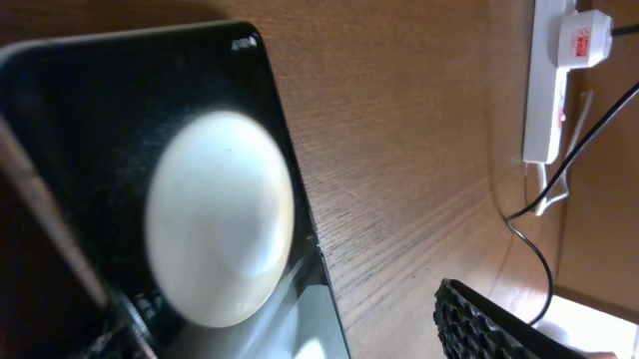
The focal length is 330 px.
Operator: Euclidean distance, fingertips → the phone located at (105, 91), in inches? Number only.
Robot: 2.9
